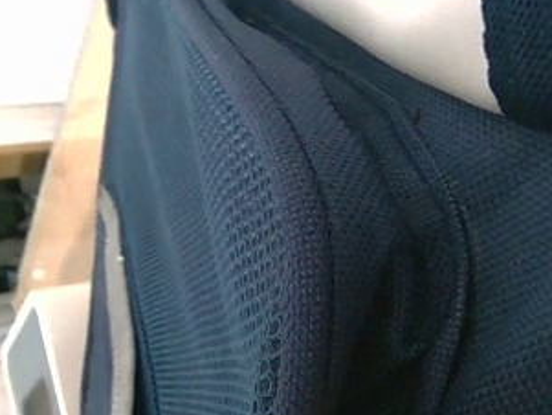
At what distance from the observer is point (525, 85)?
78 mm

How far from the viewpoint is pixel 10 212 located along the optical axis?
3.011 metres

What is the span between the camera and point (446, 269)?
87 millimetres

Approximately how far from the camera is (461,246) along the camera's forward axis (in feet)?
0.285

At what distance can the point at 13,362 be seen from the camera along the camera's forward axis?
1.743ft

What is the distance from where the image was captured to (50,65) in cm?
64.0

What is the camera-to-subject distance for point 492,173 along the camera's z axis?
0.088 m
